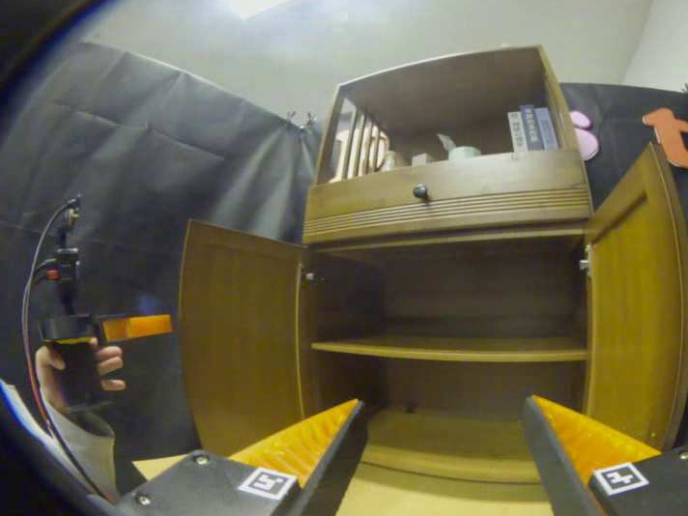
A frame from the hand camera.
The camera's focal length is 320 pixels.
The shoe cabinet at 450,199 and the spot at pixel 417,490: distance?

about 66.7 cm

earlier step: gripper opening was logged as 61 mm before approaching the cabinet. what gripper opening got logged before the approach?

it was logged as 61 mm.

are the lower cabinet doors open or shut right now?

both lower doors are open.

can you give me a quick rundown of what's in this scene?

a wooden cabinet stands in front of black sheeting, with some books and small items on its upper shelf. two gripper jaws with orange inner faces reach in from the bottom of the view. on the left, a hand is holding another device with an orange finger.

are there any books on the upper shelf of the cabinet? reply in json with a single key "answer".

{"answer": "yes"}

